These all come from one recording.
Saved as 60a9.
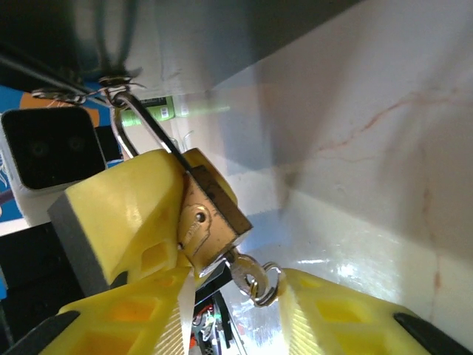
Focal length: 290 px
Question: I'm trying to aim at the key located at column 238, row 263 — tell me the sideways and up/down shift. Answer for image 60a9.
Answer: 0.0 cm to the left, 0.1 cm up.

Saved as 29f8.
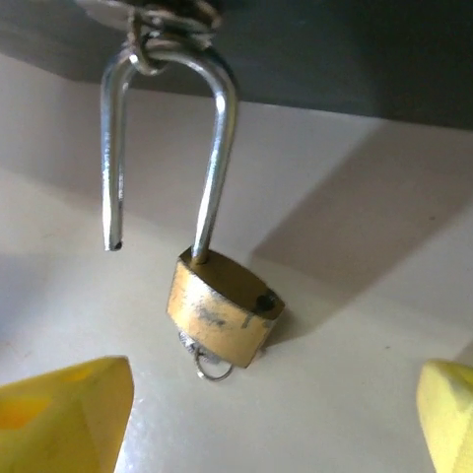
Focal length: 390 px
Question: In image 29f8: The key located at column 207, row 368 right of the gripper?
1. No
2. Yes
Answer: 1

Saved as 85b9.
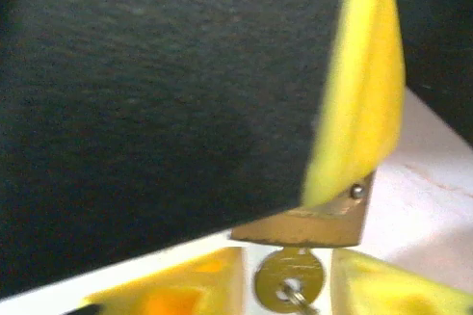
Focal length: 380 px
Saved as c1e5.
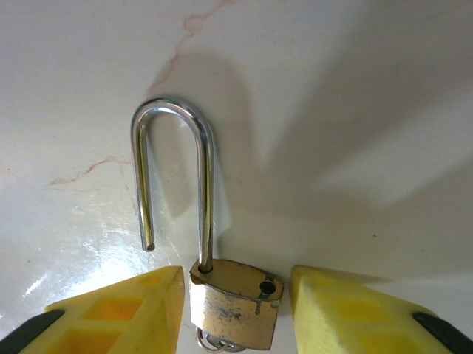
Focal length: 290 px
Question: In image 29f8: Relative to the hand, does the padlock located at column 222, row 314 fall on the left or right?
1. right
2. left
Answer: 2

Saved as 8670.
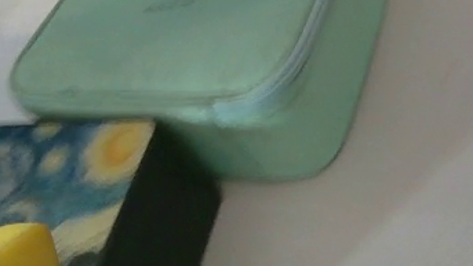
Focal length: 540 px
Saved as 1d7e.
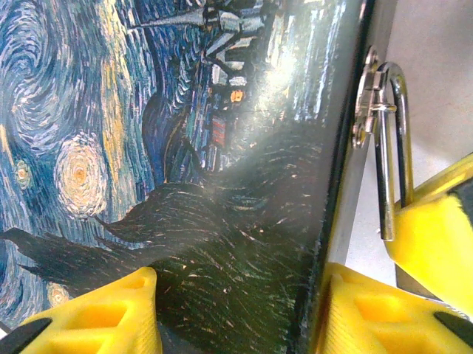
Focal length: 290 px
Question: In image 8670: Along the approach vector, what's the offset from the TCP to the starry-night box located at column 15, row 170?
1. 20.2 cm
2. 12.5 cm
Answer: 1

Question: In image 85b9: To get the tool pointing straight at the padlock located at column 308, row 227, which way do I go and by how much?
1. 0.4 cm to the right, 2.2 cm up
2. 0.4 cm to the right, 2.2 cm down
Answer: 1

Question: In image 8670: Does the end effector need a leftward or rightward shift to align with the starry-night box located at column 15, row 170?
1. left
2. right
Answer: 1

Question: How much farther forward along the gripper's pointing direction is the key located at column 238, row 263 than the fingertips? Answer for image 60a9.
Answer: 0.7 cm.

